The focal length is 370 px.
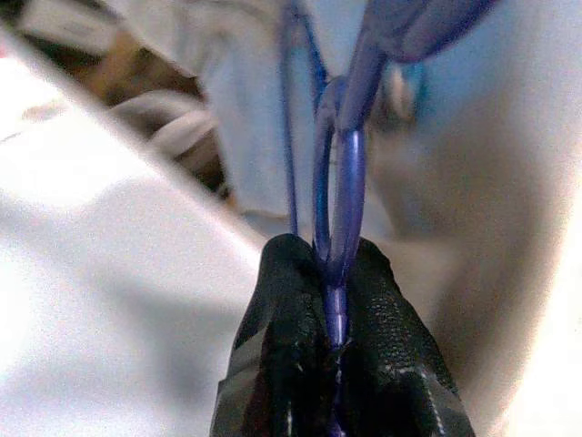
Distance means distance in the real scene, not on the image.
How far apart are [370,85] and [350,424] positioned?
54mm

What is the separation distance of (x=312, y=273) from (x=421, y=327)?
0.074 feet

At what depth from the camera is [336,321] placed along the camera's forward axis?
0.219ft

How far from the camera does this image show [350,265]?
7.1cm

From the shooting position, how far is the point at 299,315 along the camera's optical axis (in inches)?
2.55

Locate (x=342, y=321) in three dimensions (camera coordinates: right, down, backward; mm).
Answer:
(9, 19, -66)

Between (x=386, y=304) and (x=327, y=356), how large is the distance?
0.014 meters

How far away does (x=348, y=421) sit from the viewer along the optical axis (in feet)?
0.195

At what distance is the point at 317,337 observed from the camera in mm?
63

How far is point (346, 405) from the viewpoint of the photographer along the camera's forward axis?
6.1 centimetres

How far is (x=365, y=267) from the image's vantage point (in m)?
0.074

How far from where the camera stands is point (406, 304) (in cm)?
6.9

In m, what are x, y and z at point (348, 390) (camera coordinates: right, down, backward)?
(0.010, 0.029, -0.061)

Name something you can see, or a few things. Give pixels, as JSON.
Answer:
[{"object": "blue hanger", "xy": [344, 173]}]
